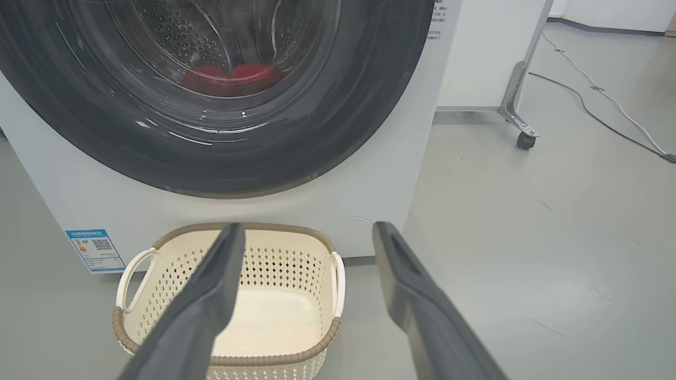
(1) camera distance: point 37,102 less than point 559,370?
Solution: Yep
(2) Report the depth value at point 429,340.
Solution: It's roughly 6.7 cm from the lens.
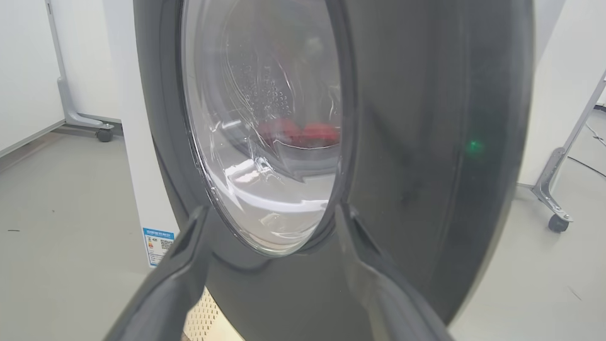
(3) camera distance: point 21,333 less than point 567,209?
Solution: Yep
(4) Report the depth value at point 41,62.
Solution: It's roughly 95.0 cm from the lens.
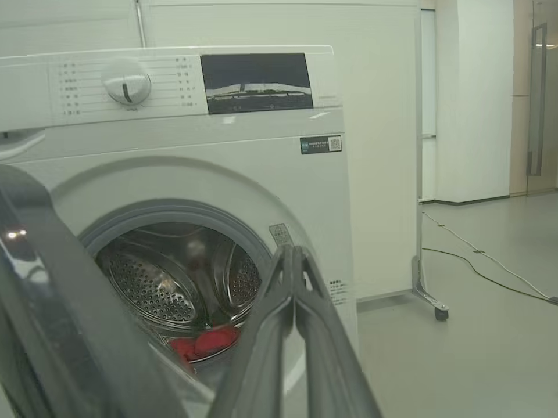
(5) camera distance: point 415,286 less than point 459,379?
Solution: Nope
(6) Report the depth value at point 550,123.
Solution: It's roughly 308.0 cm from the lens.
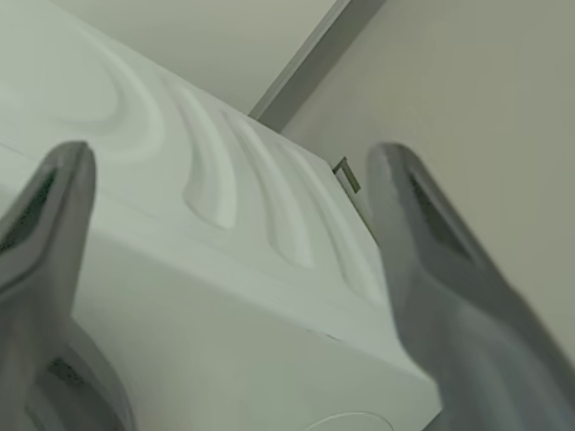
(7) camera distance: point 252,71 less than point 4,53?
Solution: Nope
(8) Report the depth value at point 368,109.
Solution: It's roughly 100.5 cm from the lens.
